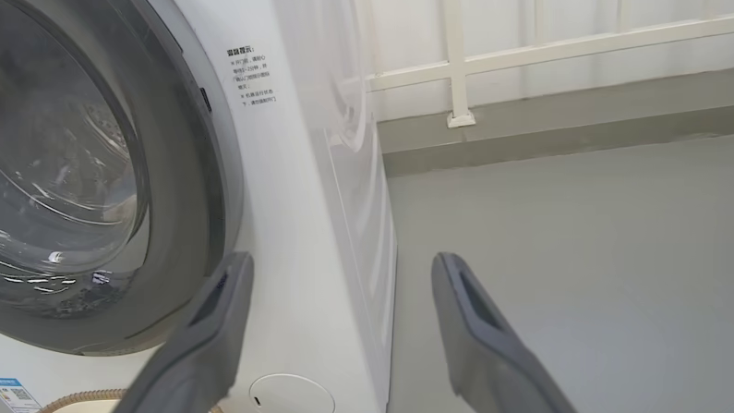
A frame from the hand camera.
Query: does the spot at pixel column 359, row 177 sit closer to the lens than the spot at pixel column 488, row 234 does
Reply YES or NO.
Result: YES
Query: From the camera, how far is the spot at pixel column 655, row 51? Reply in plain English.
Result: Seen from the camera, the spot at pixel column 655, row 51 lies at a depth of 115.2 centimeters.
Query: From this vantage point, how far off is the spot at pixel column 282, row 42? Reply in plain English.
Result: The camera's distance to the spot at pixel column 282, row 42 comes out to 32.5 centimeters.
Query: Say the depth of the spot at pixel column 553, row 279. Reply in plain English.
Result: Looking through the camera, the spot at pixel column 553, row 279 is about 78.0 centimeters away.
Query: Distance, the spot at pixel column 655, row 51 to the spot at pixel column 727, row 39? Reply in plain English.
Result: Between the spot at pixel column 655, row 51 and the spot at pixel column 727, row 39, the distance is 16.9 centimeters.
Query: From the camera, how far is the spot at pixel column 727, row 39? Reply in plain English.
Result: In camera coordinates, the spot at pixel column 727, row 39 has a depth of 113.3 centimeters.
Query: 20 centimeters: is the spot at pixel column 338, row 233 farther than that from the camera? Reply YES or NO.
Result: YES
